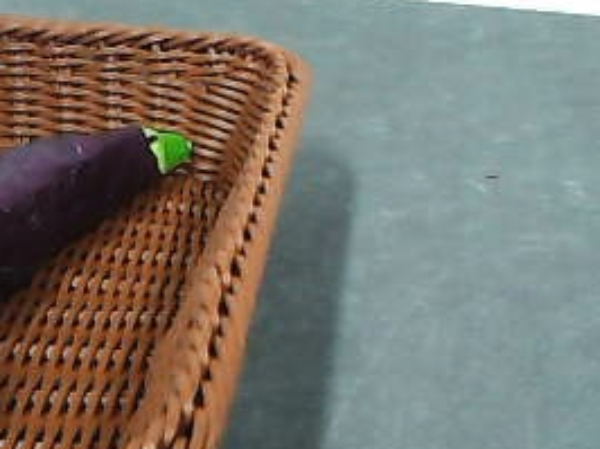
Who is nearer to the camera, the spot at pixel column 256, row 438 or the basket at column 201, row 362?
The basket at column 201, row 362

Range to the spot at pixel column 294, row 249 in cm? Roughly is fine. Don't use digits.
Forty-three centimetres

which one closer to camera, the spot at pixel column 201, row 341 or the spot at pixel column 499, row 174?
The spot at pixel column 201, row 341

